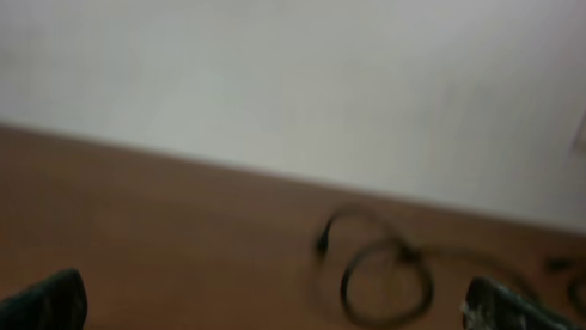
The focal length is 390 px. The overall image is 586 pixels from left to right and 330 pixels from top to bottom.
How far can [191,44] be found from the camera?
0.59 metres

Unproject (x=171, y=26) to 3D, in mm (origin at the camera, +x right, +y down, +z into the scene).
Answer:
(-189, -214, 589)

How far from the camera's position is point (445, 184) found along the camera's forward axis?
0.63m

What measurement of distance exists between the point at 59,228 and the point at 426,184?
523 mm

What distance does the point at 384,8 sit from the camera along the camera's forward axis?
0.54 metres

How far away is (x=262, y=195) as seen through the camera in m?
0.58

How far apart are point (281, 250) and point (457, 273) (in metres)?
0.21

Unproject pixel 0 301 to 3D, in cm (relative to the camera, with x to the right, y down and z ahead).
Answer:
(-25.7, 12.0, 33.1)

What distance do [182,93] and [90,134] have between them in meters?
0.20

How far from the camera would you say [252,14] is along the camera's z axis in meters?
0.57

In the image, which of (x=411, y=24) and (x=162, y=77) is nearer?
(x=411, y=24)

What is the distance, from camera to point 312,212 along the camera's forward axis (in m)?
0.56

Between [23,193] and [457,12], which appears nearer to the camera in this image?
[23,193]

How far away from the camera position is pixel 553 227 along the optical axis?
626mm

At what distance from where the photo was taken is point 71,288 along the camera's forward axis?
0.283 ft

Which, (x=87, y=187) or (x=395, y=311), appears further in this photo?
(x=87, y=187)

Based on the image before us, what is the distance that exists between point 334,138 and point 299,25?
180 mm
